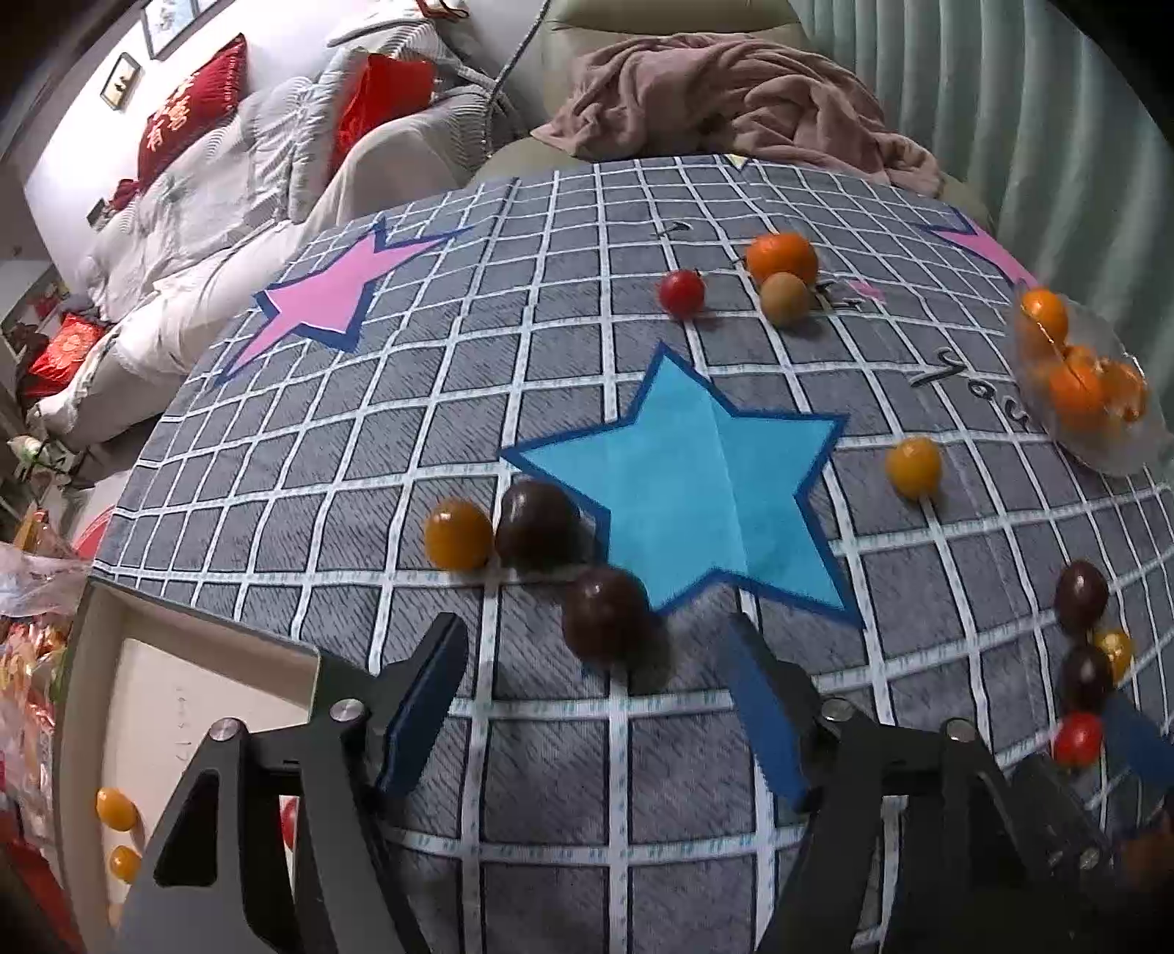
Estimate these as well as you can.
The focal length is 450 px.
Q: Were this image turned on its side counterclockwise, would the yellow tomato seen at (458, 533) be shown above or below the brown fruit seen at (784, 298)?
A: below
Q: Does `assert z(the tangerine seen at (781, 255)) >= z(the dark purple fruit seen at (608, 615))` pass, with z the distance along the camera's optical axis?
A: yes
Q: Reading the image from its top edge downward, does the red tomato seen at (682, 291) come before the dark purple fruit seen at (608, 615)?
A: yes
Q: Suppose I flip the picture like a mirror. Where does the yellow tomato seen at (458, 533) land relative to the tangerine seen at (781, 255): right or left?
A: right
